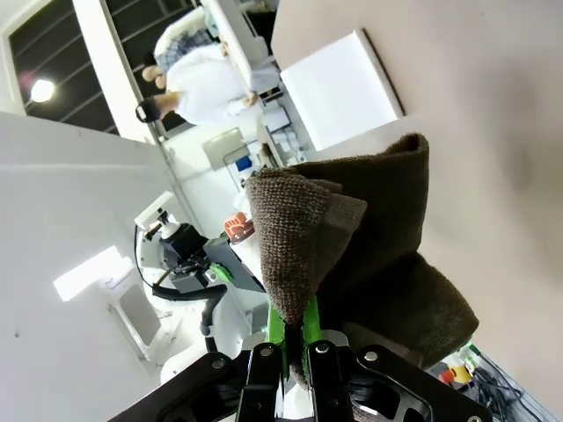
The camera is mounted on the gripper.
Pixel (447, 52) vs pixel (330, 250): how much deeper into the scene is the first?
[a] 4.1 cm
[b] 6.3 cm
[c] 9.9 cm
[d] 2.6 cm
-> c
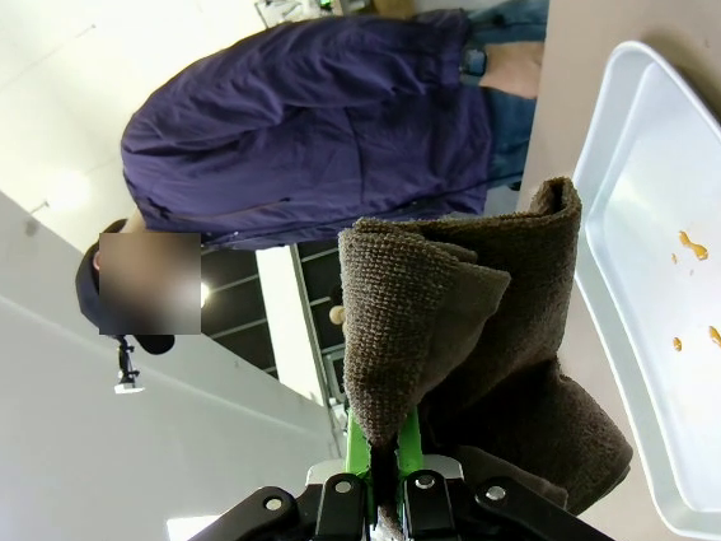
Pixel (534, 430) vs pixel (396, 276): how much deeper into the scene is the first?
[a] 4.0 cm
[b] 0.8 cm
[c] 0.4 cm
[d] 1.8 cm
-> a
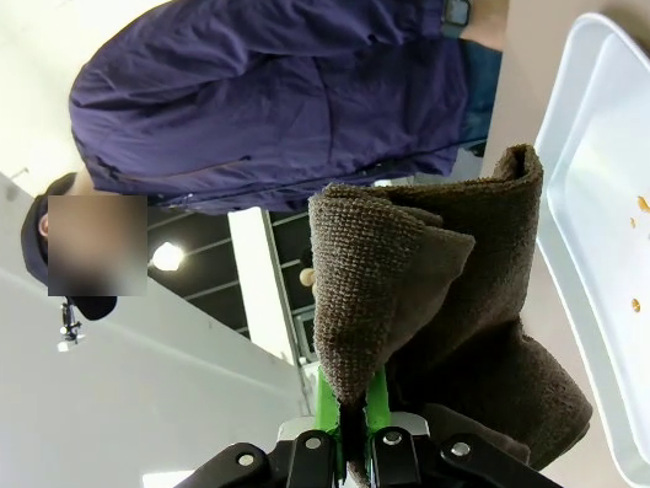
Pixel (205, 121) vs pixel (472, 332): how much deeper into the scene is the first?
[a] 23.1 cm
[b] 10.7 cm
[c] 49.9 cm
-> c
